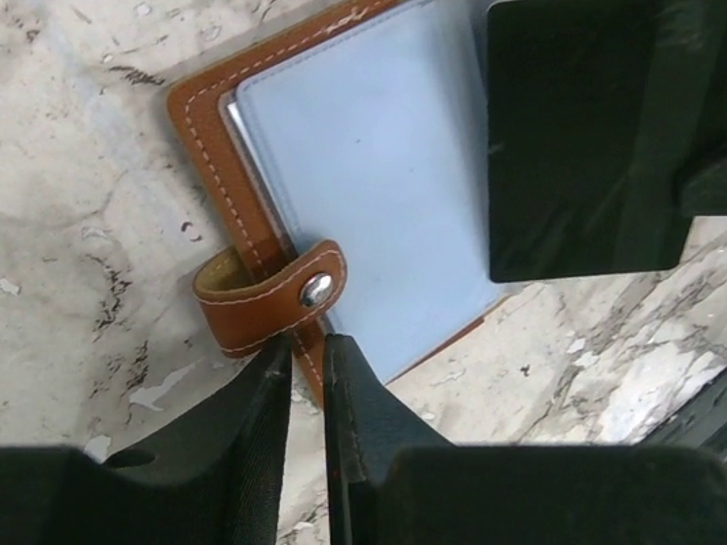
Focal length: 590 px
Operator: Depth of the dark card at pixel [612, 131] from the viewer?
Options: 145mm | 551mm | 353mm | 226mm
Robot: 145mm
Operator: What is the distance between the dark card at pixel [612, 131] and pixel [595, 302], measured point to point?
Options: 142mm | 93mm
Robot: 93mm
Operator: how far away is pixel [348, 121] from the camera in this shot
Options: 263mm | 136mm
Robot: 136mm
